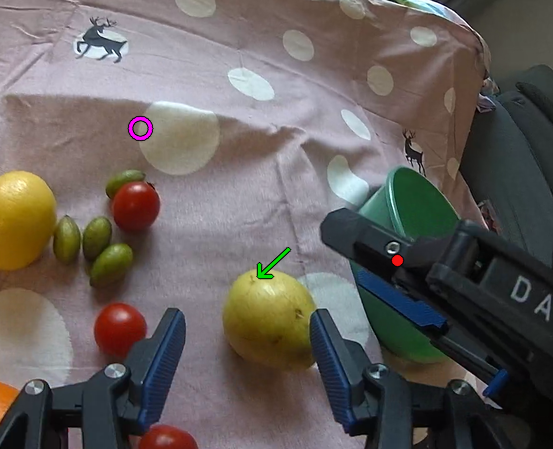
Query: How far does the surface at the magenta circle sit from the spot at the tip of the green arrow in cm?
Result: 14.5 centimetres.
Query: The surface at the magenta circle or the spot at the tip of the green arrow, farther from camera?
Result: The surface at the magenta circle.
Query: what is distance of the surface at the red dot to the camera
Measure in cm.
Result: 9.2 centimetres.
